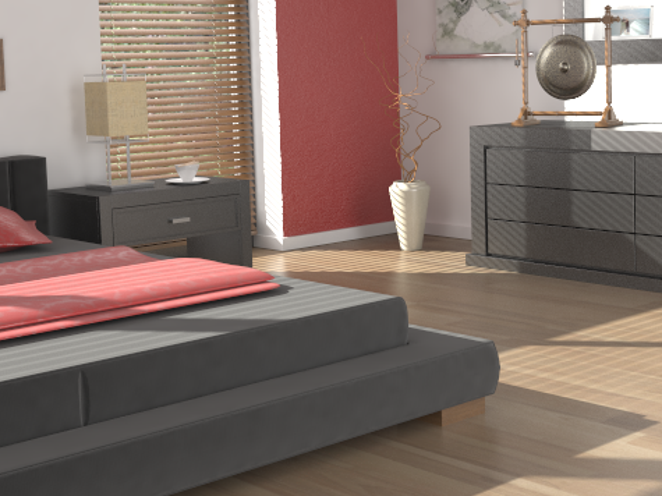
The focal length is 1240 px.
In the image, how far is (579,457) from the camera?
9.20 feet

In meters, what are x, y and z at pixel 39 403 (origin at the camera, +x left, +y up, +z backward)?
(0.57, -0.30, -2.49)

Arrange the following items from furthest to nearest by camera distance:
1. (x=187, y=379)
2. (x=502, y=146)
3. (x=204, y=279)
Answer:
(x=502, y=146)
(x=204, y=279)
(x=187, y=379)

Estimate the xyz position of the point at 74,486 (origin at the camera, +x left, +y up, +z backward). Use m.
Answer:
(0.48, -0.45, -2.38)

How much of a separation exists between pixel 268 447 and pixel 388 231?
3.76 meters

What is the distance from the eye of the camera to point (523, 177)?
16.7 ft

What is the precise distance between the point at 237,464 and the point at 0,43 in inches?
107

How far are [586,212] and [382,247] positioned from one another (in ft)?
4.40

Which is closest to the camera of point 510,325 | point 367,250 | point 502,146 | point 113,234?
point 510,325

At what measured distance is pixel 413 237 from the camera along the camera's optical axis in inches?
228

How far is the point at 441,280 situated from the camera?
5029 millimetres

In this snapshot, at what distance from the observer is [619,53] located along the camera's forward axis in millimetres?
5280

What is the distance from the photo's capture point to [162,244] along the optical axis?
18.7 feet

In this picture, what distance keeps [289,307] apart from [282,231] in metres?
2.91

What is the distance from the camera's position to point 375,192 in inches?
249

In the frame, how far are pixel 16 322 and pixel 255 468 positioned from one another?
2.06 feet

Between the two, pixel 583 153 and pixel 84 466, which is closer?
pixel 84 466

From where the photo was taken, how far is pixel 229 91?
587cm

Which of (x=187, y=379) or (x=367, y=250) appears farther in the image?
(x=367, y=250)

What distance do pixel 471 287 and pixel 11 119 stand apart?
75.4 inches

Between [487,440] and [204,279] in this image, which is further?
[204,279]

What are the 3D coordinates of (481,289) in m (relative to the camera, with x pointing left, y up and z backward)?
(-0.59, -0.16, -4.82)

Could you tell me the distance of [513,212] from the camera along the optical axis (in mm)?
5144
